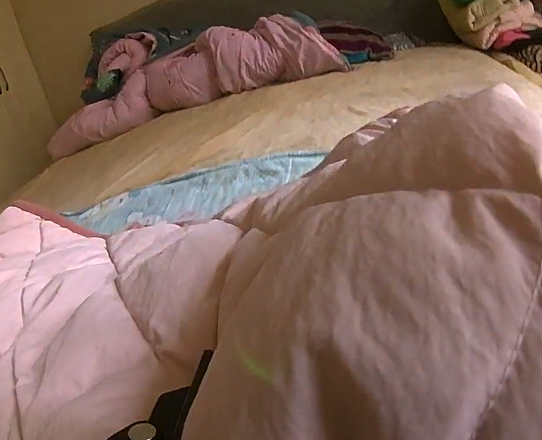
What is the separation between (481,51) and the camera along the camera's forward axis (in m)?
1.25

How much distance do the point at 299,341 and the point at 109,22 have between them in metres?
2.65

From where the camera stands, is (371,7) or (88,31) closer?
(371,7)

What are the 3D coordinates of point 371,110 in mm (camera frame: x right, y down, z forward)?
(220, -249, 773)

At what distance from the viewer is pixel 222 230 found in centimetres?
18.3

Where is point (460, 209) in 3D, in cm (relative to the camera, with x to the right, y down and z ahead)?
(3.8, -0.3, 6.7)

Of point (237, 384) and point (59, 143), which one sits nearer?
point (237, 384)

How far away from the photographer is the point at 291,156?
2.038 ft

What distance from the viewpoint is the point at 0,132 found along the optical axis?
2020mm

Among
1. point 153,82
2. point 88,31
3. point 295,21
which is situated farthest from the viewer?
point 88,31

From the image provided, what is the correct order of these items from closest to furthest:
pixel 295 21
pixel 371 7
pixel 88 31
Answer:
pixel 295 21
pixel 371 7
pixel 88 31

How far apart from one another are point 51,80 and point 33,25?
0.51 metres

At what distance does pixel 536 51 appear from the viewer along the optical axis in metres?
1.04

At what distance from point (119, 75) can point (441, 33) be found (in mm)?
1574

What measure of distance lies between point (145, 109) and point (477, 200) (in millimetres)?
1579

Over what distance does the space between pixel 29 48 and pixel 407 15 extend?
8.655 feet

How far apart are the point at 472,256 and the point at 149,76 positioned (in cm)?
161.5

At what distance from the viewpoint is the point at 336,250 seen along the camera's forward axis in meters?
0.07

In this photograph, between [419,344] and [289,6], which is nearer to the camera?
[419,344]

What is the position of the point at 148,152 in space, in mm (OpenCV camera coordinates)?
(-343, -198, 990)

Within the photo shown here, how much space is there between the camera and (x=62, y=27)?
2.09 metres

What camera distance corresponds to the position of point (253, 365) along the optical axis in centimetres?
6.5

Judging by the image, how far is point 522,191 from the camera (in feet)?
0.21
